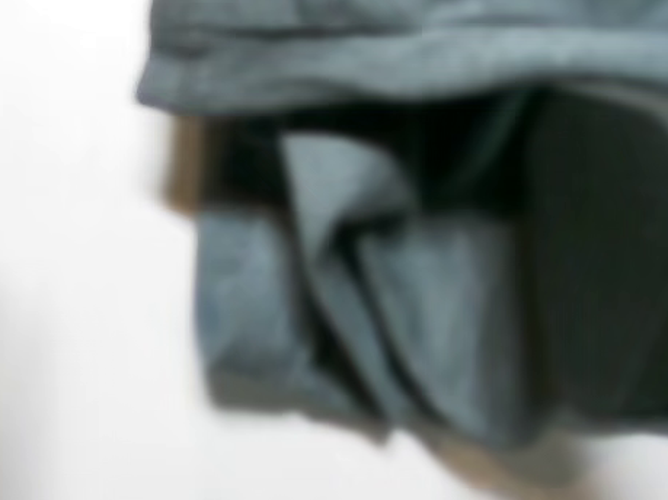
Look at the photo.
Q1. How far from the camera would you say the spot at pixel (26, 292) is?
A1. The spot at pixel (26, 292) sits about 0.16 metres away.

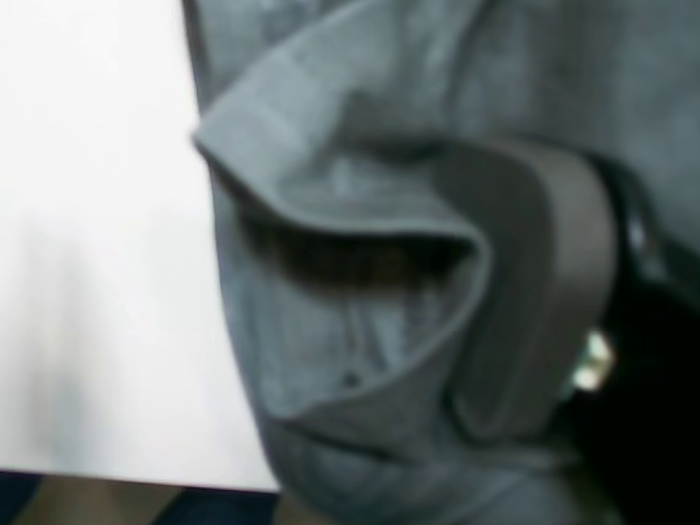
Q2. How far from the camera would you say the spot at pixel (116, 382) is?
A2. The spot at pixel (116, 382) sits about 0.16 metres away.

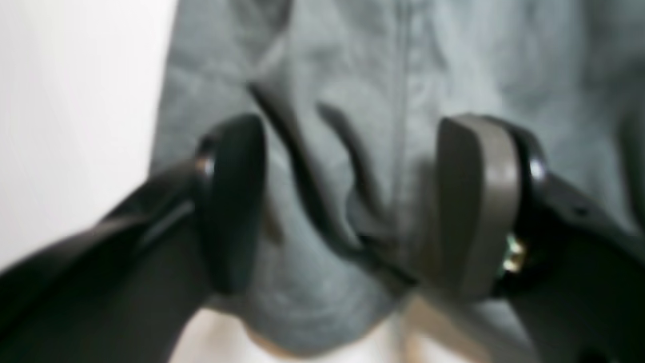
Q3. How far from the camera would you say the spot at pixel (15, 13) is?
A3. The spot at pixel (15, 13) sits about 0.20 metres away.

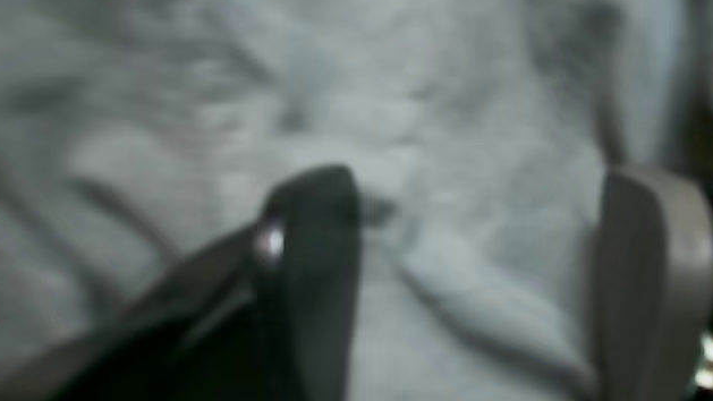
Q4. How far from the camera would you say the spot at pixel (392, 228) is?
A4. The spot at pixel (392, 228) sits about 0.12 metres away.

